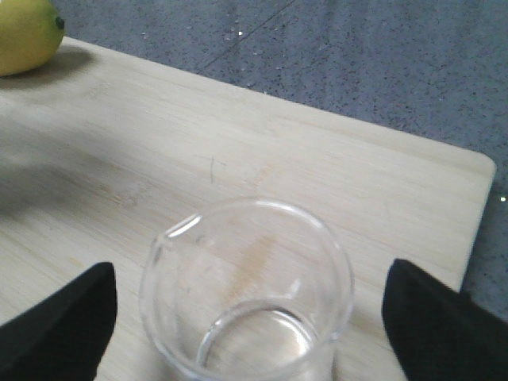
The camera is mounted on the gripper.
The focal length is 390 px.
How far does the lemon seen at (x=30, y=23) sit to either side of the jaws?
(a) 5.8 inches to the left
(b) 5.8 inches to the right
(a) 5.8 inches to the left
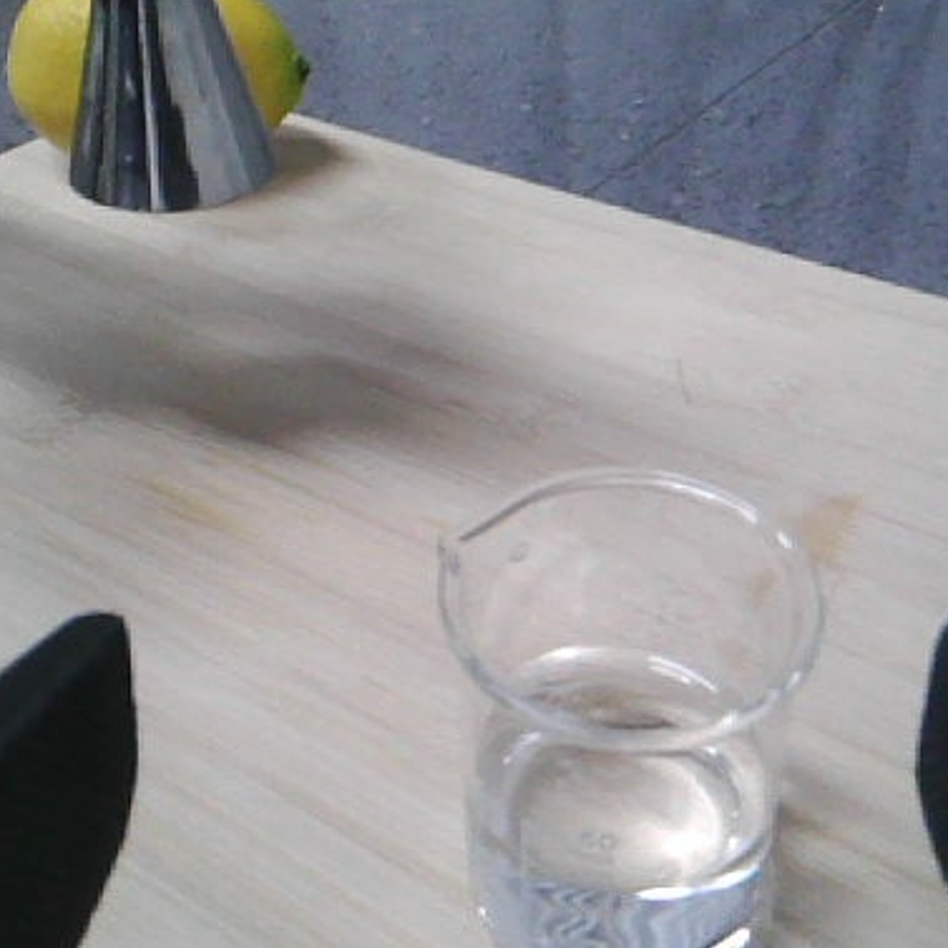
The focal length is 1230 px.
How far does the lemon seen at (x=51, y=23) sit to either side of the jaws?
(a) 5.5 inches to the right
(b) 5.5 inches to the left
(b) 5.5 inches to the left
